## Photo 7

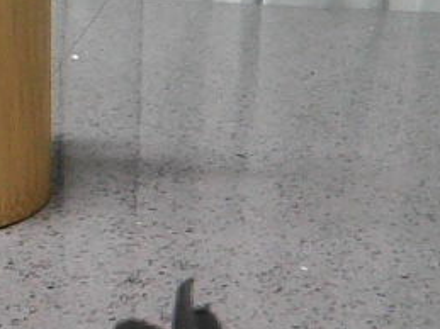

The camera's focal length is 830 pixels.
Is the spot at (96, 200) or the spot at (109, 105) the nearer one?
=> spot at (96, 200)
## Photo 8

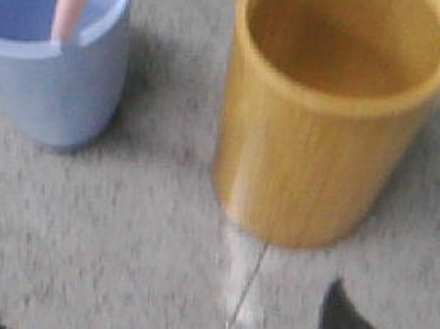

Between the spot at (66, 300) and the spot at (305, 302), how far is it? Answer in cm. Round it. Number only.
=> 11
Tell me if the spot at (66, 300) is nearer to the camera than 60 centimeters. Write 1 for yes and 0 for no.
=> 1
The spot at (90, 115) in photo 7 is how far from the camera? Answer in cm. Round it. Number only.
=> 47
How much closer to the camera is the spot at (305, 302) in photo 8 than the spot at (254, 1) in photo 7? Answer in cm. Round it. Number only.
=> 37
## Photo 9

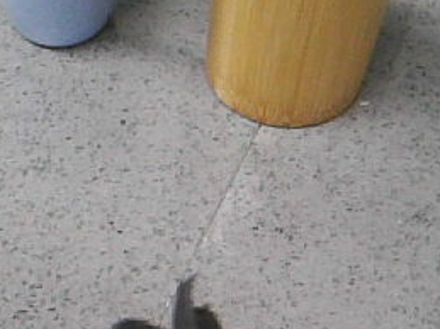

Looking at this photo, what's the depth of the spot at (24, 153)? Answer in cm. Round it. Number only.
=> 39
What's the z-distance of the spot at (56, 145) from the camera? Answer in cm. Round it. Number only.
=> 40
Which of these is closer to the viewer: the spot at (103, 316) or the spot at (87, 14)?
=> spot at (103, 316)
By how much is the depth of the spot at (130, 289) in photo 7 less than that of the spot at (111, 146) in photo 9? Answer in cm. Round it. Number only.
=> 9
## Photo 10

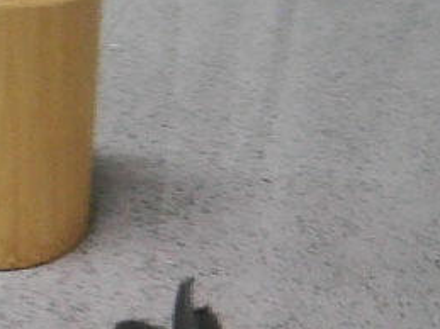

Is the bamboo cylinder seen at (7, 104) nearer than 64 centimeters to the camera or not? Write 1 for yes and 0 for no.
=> 1
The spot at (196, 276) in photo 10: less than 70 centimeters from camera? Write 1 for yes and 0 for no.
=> 1
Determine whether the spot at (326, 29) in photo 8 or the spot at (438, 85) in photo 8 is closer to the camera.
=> spot at (438, 85) in photo 8
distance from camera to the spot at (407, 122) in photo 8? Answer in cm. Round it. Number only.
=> 31
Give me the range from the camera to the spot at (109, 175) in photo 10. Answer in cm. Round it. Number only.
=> 45
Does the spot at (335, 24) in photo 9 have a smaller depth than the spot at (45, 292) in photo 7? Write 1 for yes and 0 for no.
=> 0
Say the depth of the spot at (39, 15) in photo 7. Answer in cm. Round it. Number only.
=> 33
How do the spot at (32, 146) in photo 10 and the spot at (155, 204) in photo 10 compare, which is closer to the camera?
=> spot at (32, 146) in photo 10
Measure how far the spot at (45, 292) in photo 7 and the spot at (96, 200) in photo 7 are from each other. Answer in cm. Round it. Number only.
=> 8
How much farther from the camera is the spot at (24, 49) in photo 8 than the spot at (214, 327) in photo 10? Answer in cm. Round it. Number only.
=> 21
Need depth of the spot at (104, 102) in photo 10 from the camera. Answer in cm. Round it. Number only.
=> 52
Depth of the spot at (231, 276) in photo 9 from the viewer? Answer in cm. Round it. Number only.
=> 36
